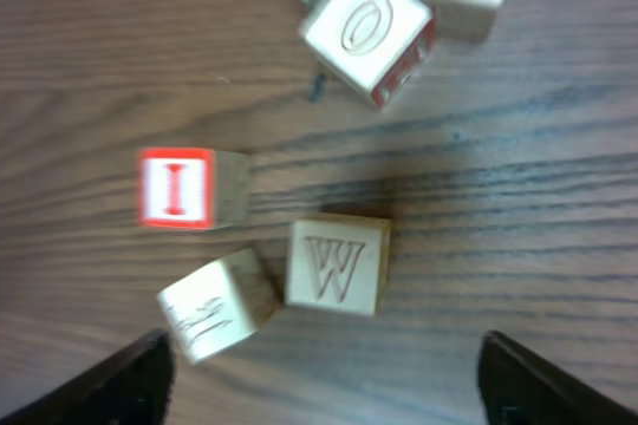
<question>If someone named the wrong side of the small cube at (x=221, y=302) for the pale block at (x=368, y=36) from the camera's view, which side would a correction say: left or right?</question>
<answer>Right.</answer>
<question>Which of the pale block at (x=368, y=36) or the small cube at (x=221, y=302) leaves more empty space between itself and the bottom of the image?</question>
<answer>The pale block.</answer>
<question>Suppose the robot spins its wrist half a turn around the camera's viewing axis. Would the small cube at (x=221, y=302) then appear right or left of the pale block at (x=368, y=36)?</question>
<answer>Right.</answer>
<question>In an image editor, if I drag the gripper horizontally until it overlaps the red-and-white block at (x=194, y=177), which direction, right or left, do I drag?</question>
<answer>Left.</answer>
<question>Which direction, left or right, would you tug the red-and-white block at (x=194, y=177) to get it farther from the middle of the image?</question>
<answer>Left.</answer>
